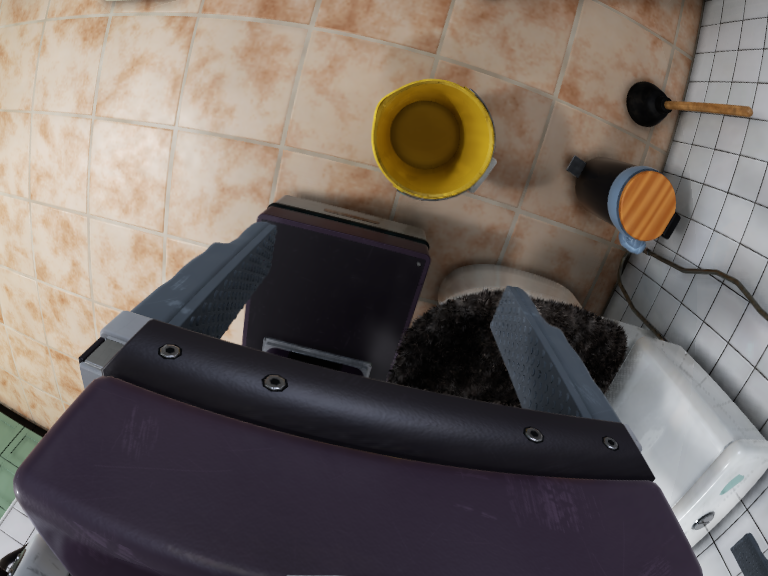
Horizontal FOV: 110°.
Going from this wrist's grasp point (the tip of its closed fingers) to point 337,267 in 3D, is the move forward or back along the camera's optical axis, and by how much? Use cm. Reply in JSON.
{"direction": "forward", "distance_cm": 68.3}

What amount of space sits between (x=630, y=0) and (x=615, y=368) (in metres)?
1.00

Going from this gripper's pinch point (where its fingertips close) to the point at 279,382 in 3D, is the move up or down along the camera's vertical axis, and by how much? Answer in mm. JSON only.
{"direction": "down", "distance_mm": 21}

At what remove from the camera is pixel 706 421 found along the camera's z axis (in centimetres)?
50.0

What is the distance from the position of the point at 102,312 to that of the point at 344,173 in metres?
1.04

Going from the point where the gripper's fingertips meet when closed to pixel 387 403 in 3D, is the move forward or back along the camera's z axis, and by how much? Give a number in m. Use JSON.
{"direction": "back", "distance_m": 0.115}

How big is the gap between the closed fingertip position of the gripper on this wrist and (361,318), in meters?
0.74

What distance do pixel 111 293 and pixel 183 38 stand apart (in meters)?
0.89

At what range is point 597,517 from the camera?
0.172ft

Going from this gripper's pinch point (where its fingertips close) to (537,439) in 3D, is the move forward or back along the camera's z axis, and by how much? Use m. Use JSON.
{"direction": "back", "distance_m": 0.116}

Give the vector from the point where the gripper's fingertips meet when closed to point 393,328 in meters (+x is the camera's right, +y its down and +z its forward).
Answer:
(0.020, 0.099, 0.743)

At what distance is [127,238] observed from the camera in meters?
1.10

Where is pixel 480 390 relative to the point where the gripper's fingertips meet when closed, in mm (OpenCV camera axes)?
(184, 202, 550)

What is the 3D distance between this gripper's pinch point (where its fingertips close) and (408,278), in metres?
0.69

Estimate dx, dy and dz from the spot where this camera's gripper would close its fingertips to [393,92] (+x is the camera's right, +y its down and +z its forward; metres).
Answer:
(0.017, -0.378, 0.531)

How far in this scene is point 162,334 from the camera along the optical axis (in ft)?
0.23

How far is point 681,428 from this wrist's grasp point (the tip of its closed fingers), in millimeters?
698

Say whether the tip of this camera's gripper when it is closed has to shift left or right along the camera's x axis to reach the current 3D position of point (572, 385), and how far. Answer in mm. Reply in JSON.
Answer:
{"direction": "right", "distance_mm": 58}

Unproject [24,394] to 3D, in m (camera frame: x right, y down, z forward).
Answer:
(-1.925, 0.570, 1.466)

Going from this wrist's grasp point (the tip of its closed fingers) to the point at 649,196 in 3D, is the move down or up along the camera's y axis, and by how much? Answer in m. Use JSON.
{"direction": "up", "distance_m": 0.204}
